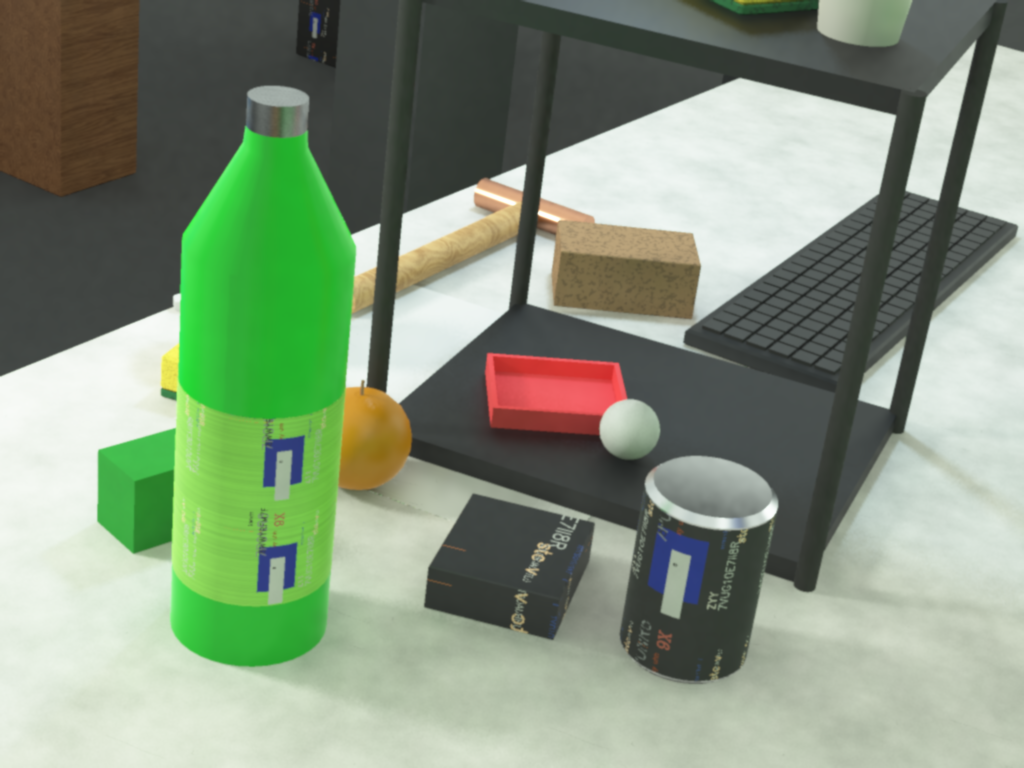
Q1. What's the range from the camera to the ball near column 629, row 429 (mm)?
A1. 1195

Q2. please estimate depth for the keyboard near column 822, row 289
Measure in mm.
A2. 1505

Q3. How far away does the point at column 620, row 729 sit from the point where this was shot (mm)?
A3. 987

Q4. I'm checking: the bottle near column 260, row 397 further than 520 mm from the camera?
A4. yes

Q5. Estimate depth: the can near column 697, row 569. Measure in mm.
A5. 991

